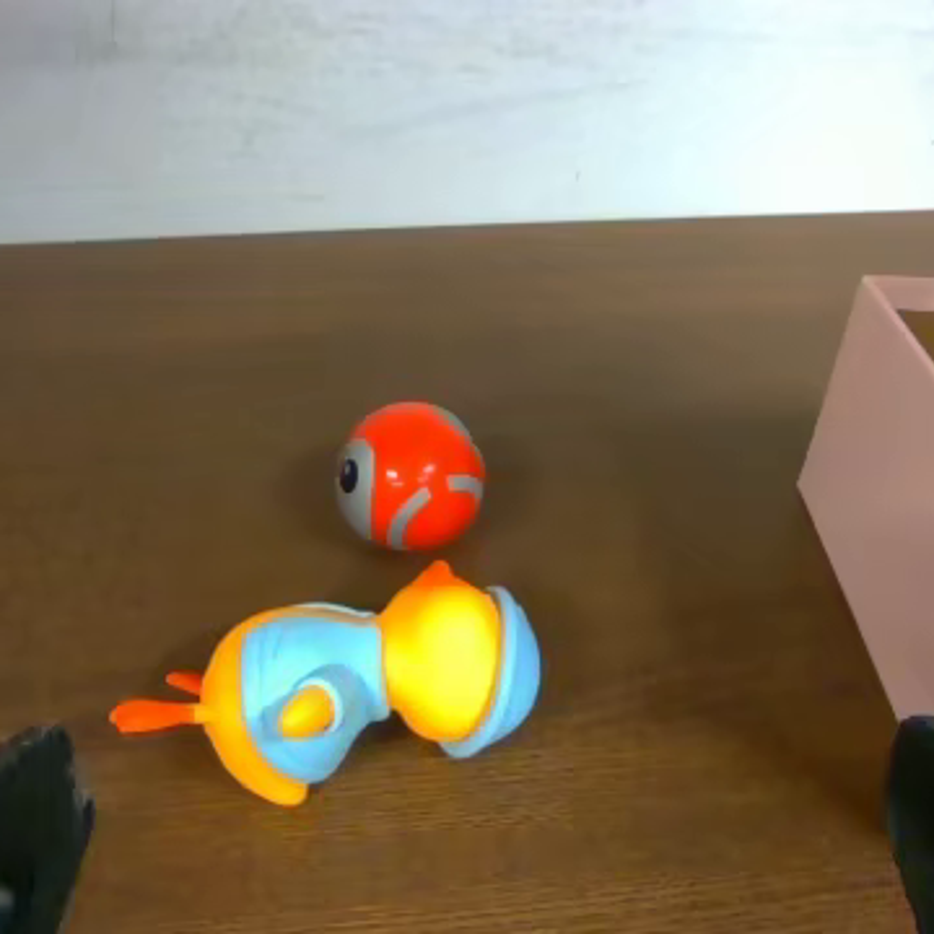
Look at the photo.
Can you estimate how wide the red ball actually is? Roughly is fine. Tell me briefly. The red ball: about 5 centimetres.
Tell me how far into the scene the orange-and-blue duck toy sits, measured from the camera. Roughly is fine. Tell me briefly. 24 centimetres or so.
